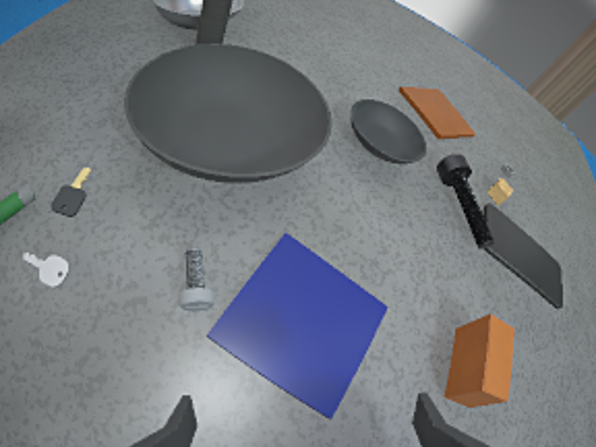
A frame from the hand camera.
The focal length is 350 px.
fingertip proximity the key at pixel x=50, y=270 or the key at pixel x=71, y=197 ... key at pixel x=50, y=270
the bolt at pixel x=195, y=294 horizontal side vs hand ... left
end effector to the tile at pixel x=301, y=325 axial (cm) ... 10
